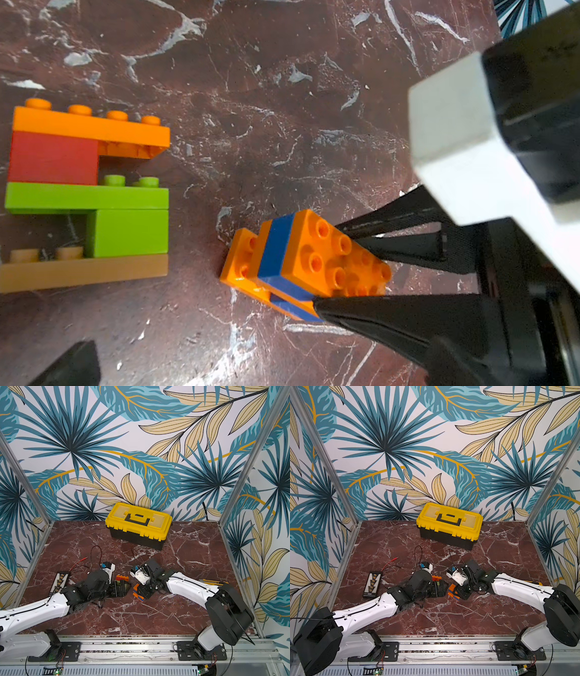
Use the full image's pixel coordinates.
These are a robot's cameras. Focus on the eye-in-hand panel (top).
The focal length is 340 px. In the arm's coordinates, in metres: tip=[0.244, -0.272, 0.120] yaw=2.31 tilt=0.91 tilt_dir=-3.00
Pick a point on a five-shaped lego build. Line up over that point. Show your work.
Five-shaped lego build: pixel (87, 196)
Spot straight below the gripper: (142, 305)
Offset right in the image ≈ -0.037 m
Offset up in the image ≈ 0.047 m
Image right, in the arm's axes = (cos(yaw), sin(yaw)) = (cos(2.31), sin(2.31)) = (-0.674, 0.739)
Image up, in the arm's axes = (-sin(yaw), cos(yaw)) = (-0.739, -0.674)
Move = offset right * image right + offset up * image up = -0.037 * (-0.674, 0.739) + 0.047 * (-0.739, -0.674) = (-0.010, -0.059) m
Goal = tip + move = (0.244, -0.272) + (-0.010, -0.059) = (0.234, -0.331) m
Length of the move = sqrt((-0.010)^2 + (-0.059)^2) = 0.060 m
Lined up to begin with (within 0.02 m)? 0.060 >= 0.02, so no
